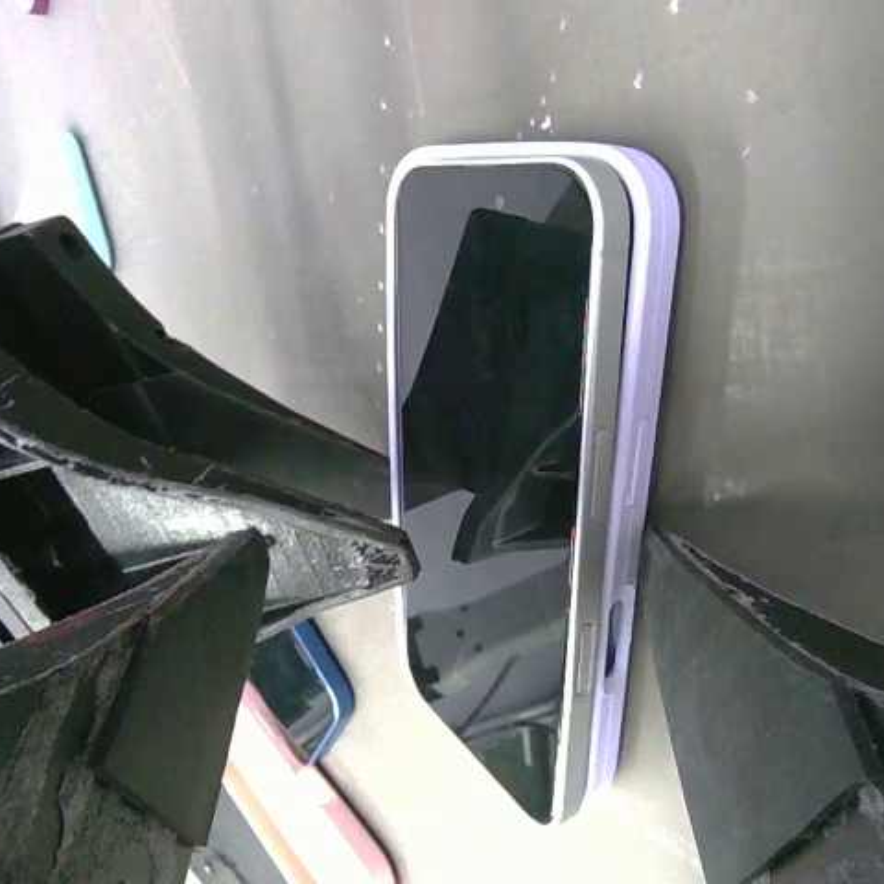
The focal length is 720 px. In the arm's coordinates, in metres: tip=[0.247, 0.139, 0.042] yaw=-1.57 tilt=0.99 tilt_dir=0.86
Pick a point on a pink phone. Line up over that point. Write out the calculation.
Pink phone: at (317, 842)
Spot straight below the gripper: (502, 528)
Error right in the image ≈ -0.139 m
Error up in the image ≈ -0.211 m
Image right, in the arm's axes = (cos(yaw), sin(yaw)) = (cos(-1.57), sin(-1.57)) = (0.001, -1.000)
Image up, in the arm's axes = (-sin(yaw), cos(yaw)) = (1.000, 0.001)
Move = error right * image right + error up * image up = -0.139 * (0.001, -1.000) + (-0.211) * (1.000, 0.001) = (-0.211, 0.139) m
Goal = tip + move = (0.247, 0.139) + (-0.211, 0.139) = (0.036, 0.278) m
Length of the move = sqrt((-0.211)^2 + 0.139^2) = 0.253 m
Lined up before moving (within 0.02 m)? 0.253 >= 0.02, so no
